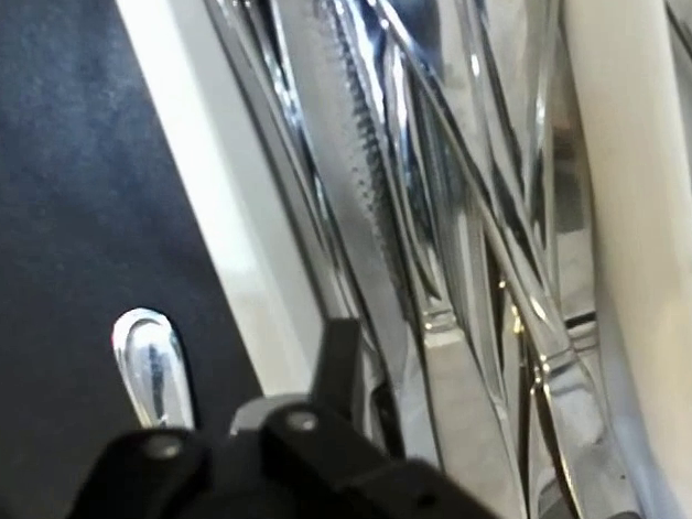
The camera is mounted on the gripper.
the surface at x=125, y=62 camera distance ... 20 centimetres
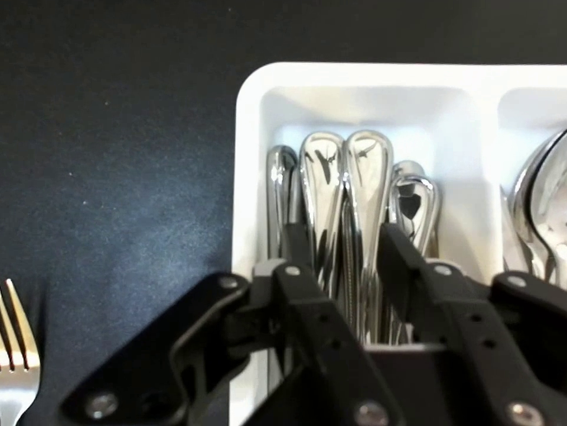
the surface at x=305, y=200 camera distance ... 19 centimetres
